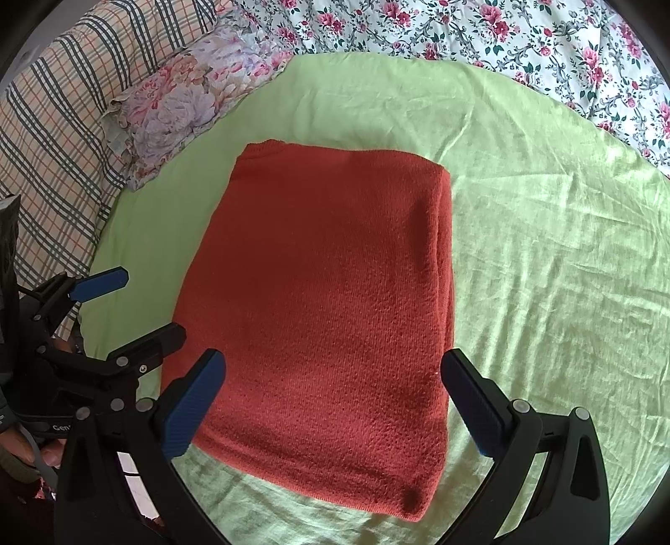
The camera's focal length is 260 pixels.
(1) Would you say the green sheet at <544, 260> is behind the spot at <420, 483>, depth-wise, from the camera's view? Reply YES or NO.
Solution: YES
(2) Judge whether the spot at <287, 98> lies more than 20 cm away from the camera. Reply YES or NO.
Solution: YES
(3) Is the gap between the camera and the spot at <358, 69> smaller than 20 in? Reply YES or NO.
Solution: YES
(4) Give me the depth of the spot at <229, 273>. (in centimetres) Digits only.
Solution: 19.9
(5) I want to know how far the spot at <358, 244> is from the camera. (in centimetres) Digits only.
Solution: 17.5
